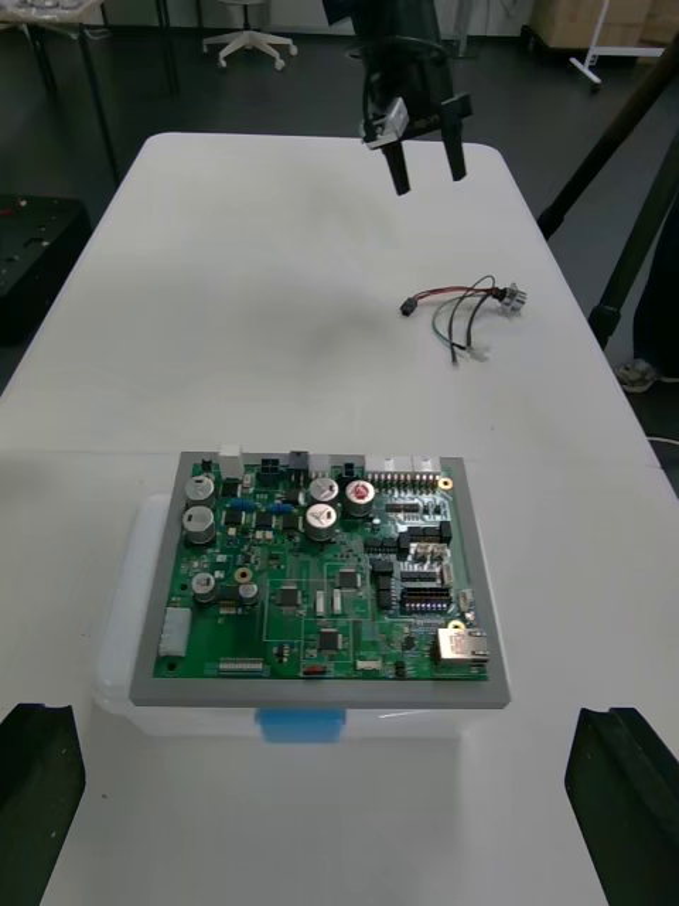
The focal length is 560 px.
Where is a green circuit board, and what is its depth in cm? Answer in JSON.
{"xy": [385, 589], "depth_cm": 31.2}
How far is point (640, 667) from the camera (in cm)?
43.5
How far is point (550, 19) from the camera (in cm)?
393.4
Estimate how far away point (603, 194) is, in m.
2.807
